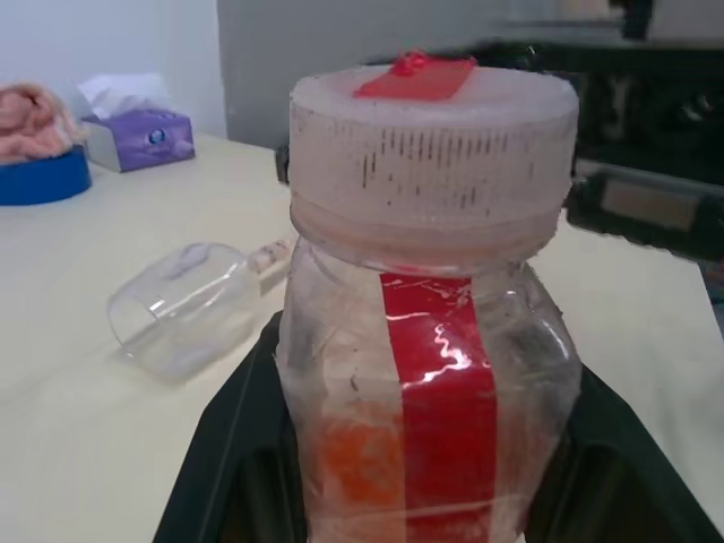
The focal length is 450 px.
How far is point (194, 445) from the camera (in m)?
0.06
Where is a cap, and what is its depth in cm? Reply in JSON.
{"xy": [456, 181], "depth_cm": 5.4}
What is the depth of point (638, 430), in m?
0.06
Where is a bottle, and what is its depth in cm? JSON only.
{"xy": [423, 407], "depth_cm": 5.6}
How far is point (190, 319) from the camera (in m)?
0.28
